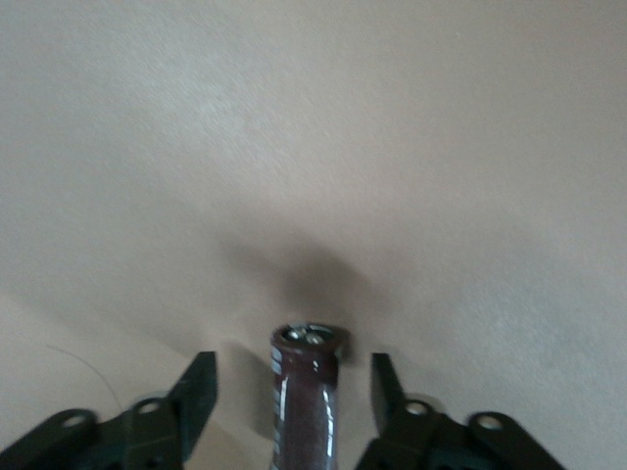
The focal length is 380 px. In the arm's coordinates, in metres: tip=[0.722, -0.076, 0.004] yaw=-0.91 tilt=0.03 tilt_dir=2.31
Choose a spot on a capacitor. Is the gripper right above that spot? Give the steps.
Capacitor: pixel (305, 396)
Spot straight below the gripper: (292, 382)
Error right in the image ≈ 0.006 m
Error up in the image ≈ 0.006 m (measured in the arm's xy plane; from this camera angle, the point appears below the landing spot)
Image right, in the arm's axes = (cos(yaw), sin(yaw)) = (cos(-0.91), sin(-0.91)) = (0.614, -0.790)
Image up, in the arm's axes = (-sin(yaw), cos(yaw)) = (0.790, 0.614)
Move = error right * image right + error up * image up = 0.006 * (0.614, -0.790) + 0.006 * (0.790, 0.614) = (0.008, -0.001) m
Target = tip + move = (0.722, -0.076) + (0.008, -0.001) = (0.730, -0.077) m
Length of the move = sqrt(0.008^2 + (-0.001)^2) = 0.008 m
Lined up (within 0.02 m)? 0.008 < 0.02, so yes
